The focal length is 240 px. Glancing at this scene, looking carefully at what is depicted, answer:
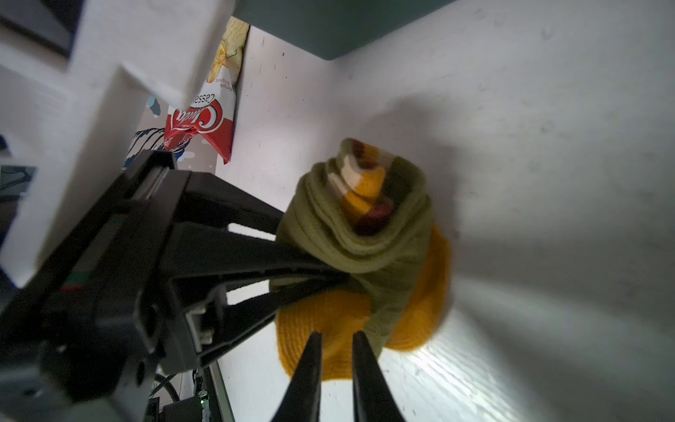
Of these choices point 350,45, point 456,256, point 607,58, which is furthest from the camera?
point 350,45

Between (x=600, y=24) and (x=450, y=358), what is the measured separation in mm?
124

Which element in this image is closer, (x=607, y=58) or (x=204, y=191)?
(x=607, y=58)

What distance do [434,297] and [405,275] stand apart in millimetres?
17

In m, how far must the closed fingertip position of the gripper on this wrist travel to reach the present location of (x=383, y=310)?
0.027

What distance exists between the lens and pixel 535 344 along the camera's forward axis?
82mm

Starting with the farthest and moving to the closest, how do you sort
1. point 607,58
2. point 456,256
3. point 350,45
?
point 350,45, point 456,256, point 607,58

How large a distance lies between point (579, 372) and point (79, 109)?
15.4 centimetres

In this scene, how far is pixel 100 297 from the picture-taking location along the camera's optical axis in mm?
63

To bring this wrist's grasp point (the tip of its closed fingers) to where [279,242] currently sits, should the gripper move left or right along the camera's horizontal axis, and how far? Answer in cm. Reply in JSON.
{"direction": "left", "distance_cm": 2.5}

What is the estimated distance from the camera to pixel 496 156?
0.303 ft

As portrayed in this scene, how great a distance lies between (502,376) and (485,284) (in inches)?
1.24

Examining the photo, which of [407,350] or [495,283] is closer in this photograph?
[495,283]

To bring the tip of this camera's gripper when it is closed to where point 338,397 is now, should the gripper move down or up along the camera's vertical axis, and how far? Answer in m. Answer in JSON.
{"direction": "down", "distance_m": 0.071}

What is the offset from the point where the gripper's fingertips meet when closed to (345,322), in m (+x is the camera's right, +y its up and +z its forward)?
(0.005, 0.001, 0.014)

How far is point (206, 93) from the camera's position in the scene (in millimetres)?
428

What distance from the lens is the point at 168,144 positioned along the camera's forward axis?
46.5 centimetres

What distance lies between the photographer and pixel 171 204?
9.5 centimetres

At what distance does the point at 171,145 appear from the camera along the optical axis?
47.0 cm

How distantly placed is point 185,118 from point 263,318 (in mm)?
456

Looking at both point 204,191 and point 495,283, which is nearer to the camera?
point 495,283

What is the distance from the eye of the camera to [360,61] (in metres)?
0.163

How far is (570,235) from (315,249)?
0.282 feet

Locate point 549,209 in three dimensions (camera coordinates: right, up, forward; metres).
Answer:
(0.072, -0.001, 0.080)

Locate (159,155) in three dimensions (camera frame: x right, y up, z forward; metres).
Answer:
(-0.090, 0.025, 0.120)

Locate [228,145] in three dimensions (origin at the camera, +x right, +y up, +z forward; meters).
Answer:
(-0.201, 0.109, 0.442)

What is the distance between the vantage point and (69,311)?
0.196ft
